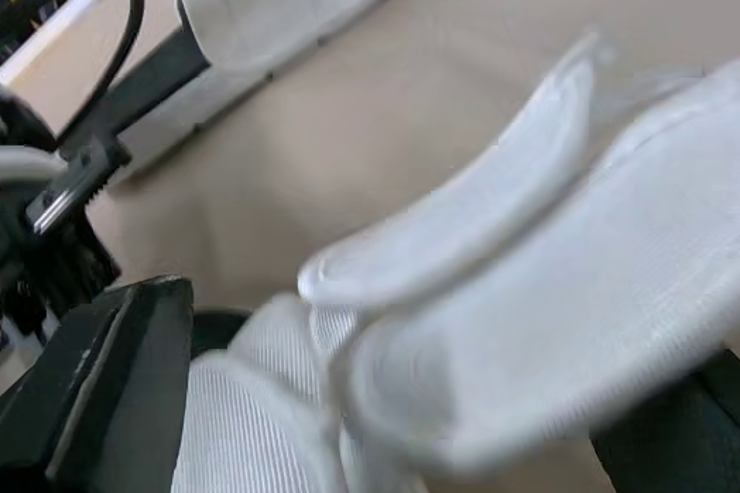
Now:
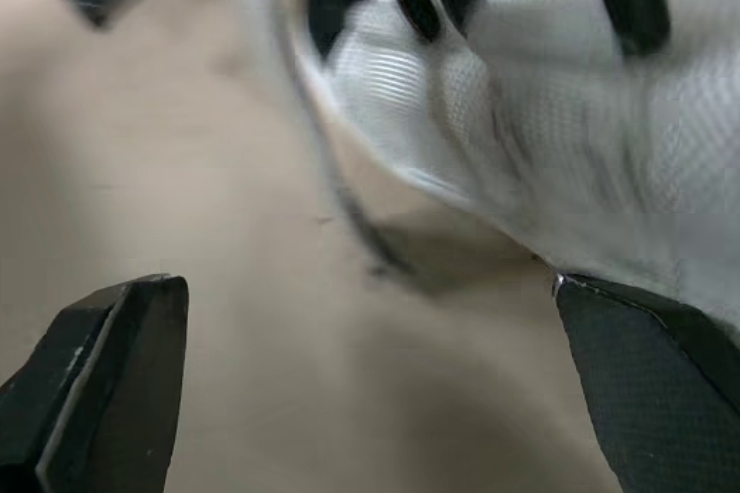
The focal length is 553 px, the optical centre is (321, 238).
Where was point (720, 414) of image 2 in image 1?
on the gripper
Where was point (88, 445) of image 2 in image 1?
on the gripper
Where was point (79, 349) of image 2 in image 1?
on the gripper
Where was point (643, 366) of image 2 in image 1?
on the gripper
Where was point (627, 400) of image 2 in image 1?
on the gripper
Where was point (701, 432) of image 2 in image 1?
on the gripper
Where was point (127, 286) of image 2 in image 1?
on the gripper
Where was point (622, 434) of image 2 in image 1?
on the gripper
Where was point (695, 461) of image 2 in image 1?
on the gripper
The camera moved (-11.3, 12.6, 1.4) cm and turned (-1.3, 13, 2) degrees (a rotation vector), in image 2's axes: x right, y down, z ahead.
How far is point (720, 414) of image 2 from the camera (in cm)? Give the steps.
Match in image 1: it moves with the camera, so can't triangulate
Depth by eye ≈ 6.2 cm
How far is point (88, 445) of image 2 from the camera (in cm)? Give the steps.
Match in image 1: it moves with the camera, so can't triangulate
Depth by eye ≈ 5.8 cm
